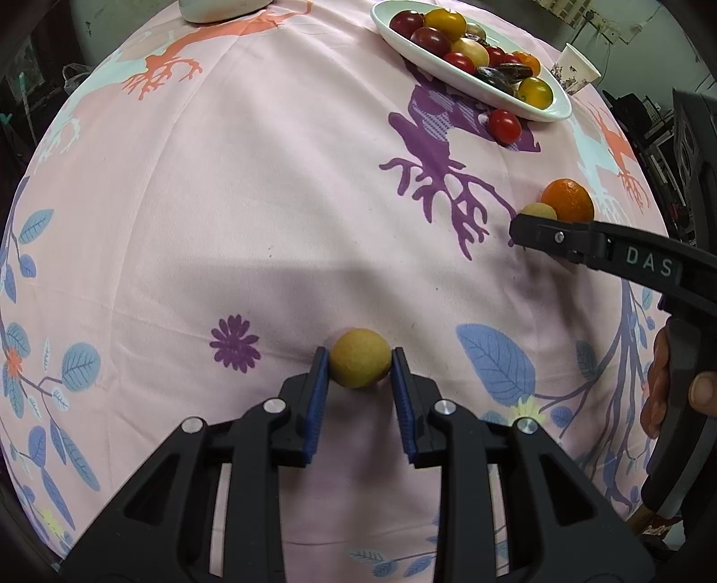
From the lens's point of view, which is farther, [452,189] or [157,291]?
[452,189]

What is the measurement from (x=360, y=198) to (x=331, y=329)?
2.91 inches

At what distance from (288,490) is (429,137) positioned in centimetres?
23.3

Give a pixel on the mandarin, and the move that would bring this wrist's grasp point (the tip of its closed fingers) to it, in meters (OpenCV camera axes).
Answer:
(568,199), offset (0.150, -0.095, 0.017)

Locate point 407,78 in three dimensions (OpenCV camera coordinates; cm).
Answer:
(4.2, -18.0, 18.9)

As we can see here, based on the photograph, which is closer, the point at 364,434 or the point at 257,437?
the point at 257,437

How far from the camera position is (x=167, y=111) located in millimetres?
141

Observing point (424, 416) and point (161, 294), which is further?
point (161, 294)

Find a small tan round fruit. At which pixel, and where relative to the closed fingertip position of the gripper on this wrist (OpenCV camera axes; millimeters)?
(359, 363), offset (1, -3, -21)

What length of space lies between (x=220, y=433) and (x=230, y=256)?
8.9 cm

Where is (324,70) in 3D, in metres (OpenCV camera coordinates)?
(-0.028, -0.176, 0.174)

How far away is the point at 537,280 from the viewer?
0.526 ft

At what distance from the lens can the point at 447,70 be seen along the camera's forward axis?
0.538ft

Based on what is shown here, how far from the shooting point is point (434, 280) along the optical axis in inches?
5.75

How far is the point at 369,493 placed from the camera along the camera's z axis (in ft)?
0.359

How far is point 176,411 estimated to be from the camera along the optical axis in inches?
4.11

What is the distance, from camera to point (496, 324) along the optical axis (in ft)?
0.480

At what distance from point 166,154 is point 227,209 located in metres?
0.072

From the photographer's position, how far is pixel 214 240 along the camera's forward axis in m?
0.129
